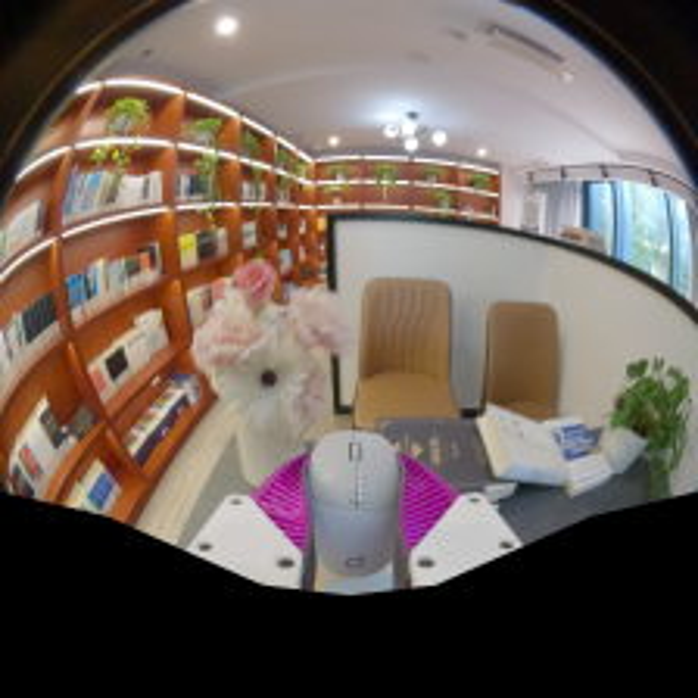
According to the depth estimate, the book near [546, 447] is 393 millimetres from the camera.
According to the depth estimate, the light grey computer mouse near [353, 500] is 111 millimetres from the camera.
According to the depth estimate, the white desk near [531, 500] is 350 millimetres from the camera.
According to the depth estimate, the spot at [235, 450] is 497 millimetres from the camera.
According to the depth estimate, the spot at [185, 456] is 1290 millimetres from the camera.
